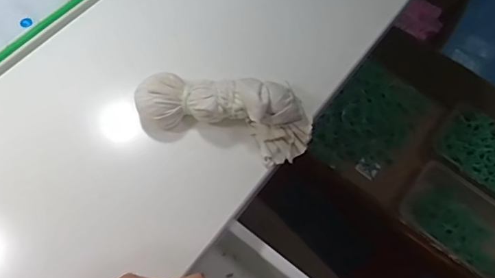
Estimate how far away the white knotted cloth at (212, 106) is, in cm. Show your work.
Edge pixels: (138, 86), (311, 137)
Physical span ≈ 16.1 cm
Apparent span = √((311 - 138)² + (137 - 86)²) = 180 px
Focal length ≈ 460 px
Distance = focal length × physical span / apparent span = 460 × 16.1 / 180 = 41.1 cm
